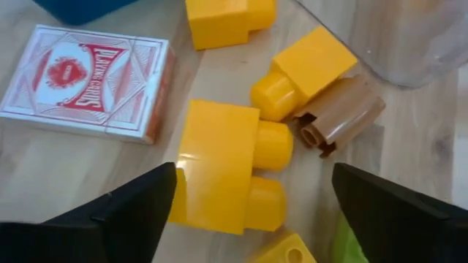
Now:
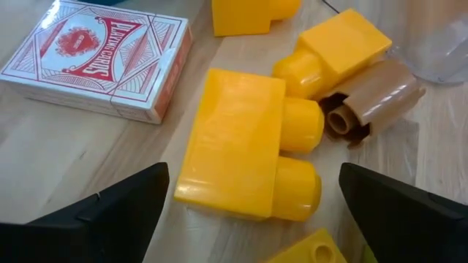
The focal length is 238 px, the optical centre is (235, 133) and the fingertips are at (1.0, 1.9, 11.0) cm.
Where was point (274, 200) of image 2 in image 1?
[246, 218]
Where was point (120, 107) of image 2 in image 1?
[115, 136]
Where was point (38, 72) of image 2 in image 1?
[35, 107]
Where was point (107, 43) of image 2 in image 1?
[94, 72]
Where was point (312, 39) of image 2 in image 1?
[284, 64]
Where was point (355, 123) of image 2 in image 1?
[322, 140]
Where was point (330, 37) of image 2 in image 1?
[301, 60]
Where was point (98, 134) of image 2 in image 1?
[98, 156]
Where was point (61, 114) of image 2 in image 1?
[61, 140]
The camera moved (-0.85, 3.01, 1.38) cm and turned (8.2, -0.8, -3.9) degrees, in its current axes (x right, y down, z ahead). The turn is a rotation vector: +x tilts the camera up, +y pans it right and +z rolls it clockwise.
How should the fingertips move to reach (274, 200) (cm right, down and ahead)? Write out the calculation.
In image 1: (246, 218)
Lens distortion: small
Without the rotation = (246, 218) rotated by (-8.2, 0.8, 3.9) degrees = (243, 260)
Parallax in y = 260 - 200 = 60 px
Pixels from centre = 260 - 133 = 127 px
Depth = (focal length * move down - pixels from centre * move ahead) / parallax = (238 * 3.01 - 127 * 1.38) / 60 = (716.38 - 175.26) / 60 = 541.12 / 60 = 9.0 cm
Right of the camera = (x - centre x) * depth / focal length = (274 - 235) * 9.0 / 238 = 1.5 cm
Down from the camera = (y - centre y) * depth / focal length = (200 - 133) * 9.0 / 238 = 2.5 cm
From the fingertips = (right, down, depth) - fingertips = (1.5, 2.5, 9.0) - (1.0, 1.9, 11.0) = (0.5, 0.6, -2.0) cm
Between the fingers? yes
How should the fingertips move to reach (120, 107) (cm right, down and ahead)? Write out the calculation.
In image 1: (115, 136)
Lens distortion: small
Without the rotation = (115, 136) rotated by (-8.2, 0.8, 3.9) degrees = (117, 162)
Parallax in y = 162 - 107 = 55 px
Pixels from centre = 162 - 133 = 29 px
Depth = (focal length * move down - pixels from centre * move ahead) / parallax = (238 * 3.01 - 29 * 1.38) / 55 = (716.38 - 40.02) / 55 = 676.36 / 55 = 12.3 cm
Right of the camera = (x - centre x) * depth / focal length = (120 - 235) * 12.3 / 238 = -5.9 cm
Down from the camera = (y - centre y) * depth / focal length = (107 - 133) * 12.3 / 238 = -1.3 cm
From the fingertips = (right, down, depth) - fingertips = (-5.9, -1.3, 12.3) - (1.0, 1.9, 11.0) = (-6.9, -3.2, 1.3) cm
Between the fingers? no
